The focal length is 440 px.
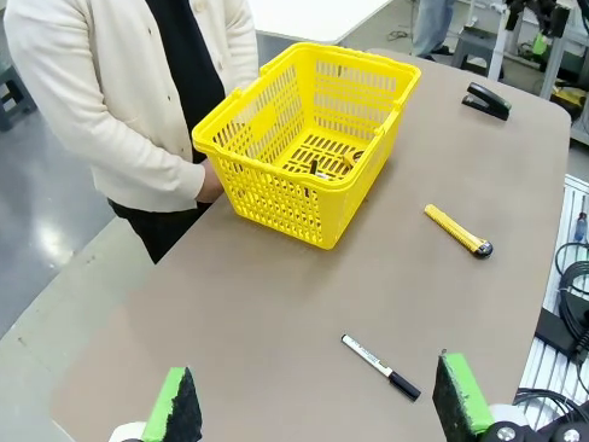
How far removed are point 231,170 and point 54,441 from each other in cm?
136.1

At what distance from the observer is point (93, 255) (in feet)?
6.215

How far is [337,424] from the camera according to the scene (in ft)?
1.732

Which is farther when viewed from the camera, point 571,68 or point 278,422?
point 571,68

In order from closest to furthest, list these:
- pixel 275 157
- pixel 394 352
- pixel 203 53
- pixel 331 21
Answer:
pixel 394 352, pixel 203 53, pixel 275 157, pixel 331 21

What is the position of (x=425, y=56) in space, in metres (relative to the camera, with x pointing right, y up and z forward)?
(0.940, 1.196, 2.912)

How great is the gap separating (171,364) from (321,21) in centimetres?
119.8

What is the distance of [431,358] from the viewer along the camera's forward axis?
579mm

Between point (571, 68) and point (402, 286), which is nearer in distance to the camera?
point (402, 286)

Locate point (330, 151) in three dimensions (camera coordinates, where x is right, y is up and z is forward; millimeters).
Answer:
(71, 140, 868)

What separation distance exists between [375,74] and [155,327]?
58.0cm

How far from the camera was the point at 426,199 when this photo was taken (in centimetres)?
77.9

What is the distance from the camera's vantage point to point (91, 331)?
5.321 ft

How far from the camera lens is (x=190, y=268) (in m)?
0.702

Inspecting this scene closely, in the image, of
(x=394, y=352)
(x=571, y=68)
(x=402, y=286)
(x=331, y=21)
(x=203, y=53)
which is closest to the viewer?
(x=394, y=352)

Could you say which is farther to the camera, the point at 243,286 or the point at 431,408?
the point at 243,286

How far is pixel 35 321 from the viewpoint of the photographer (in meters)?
1.655

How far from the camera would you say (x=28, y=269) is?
1867mm

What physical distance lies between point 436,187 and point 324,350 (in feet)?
1.280

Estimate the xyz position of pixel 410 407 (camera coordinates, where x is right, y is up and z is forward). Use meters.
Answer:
(0.156, -0.250, 0.536)

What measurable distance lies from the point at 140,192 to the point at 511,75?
310.8 centimetres

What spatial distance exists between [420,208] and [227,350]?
418mm

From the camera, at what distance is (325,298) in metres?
0.655
